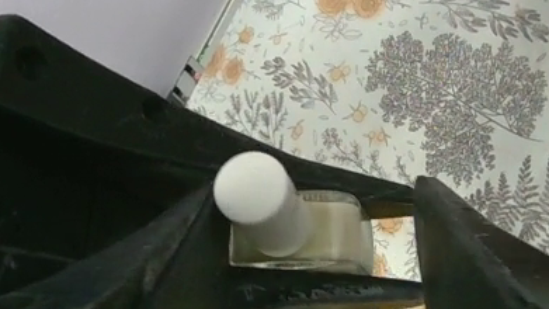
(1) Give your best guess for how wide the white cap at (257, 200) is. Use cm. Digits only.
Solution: 1.4
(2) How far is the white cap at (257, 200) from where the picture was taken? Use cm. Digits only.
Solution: 12.5
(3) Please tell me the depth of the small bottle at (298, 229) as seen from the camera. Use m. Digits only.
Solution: 0.142
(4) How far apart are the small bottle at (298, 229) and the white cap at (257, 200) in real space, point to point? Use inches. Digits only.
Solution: 0.8
